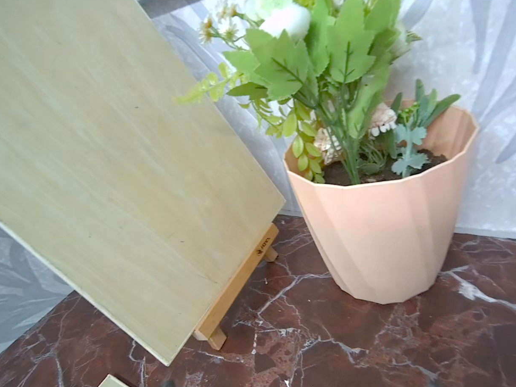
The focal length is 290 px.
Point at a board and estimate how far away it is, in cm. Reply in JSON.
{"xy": [118, 179], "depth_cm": 32.5}
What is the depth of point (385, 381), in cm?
30.0
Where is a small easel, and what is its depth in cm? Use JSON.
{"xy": [209, 332], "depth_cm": 34.5}
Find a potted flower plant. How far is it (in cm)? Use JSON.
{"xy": [376, 161], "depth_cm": 34.9}
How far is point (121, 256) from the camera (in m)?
0.308
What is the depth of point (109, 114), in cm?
33.3
